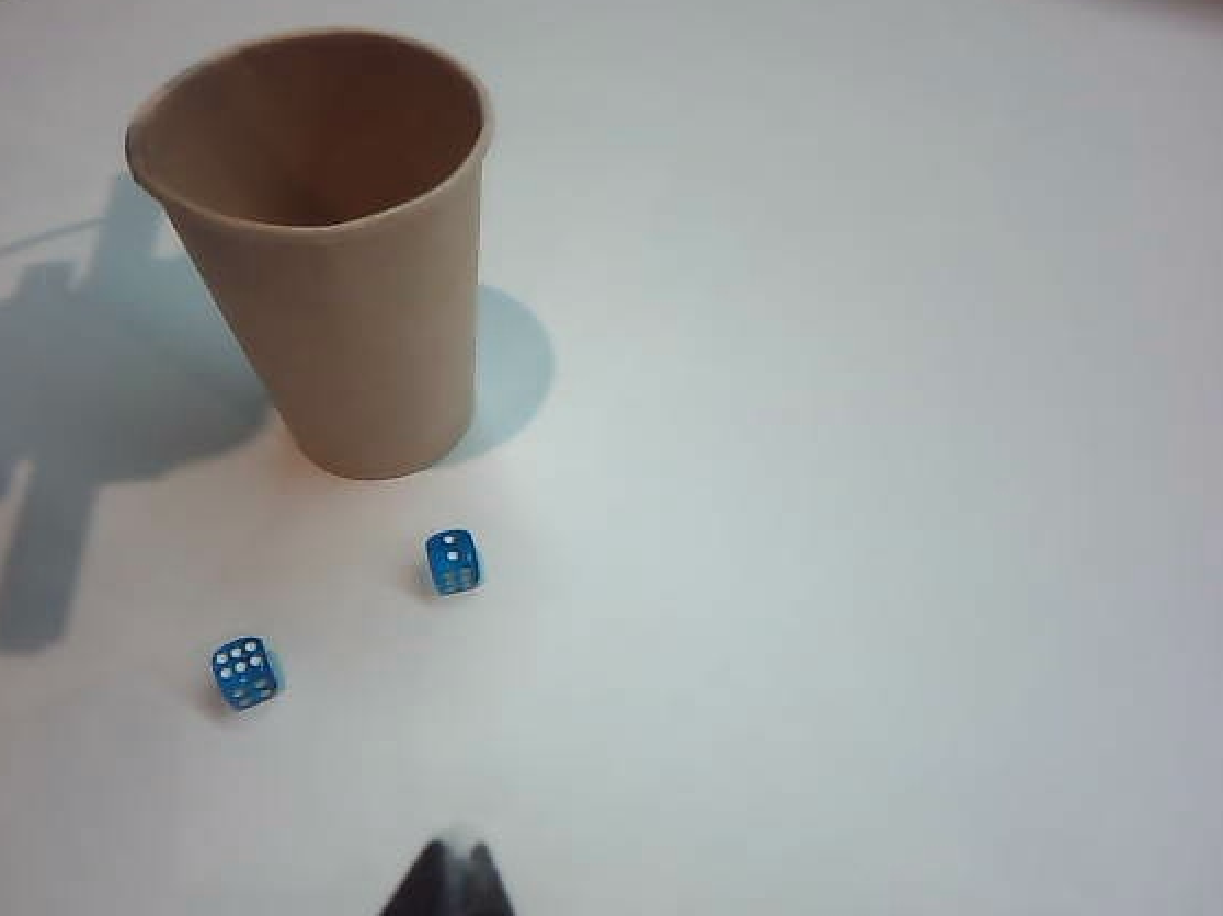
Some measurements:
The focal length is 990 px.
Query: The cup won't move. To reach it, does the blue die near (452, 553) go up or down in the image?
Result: up
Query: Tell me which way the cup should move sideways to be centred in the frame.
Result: right
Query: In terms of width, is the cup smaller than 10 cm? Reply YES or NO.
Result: YES.
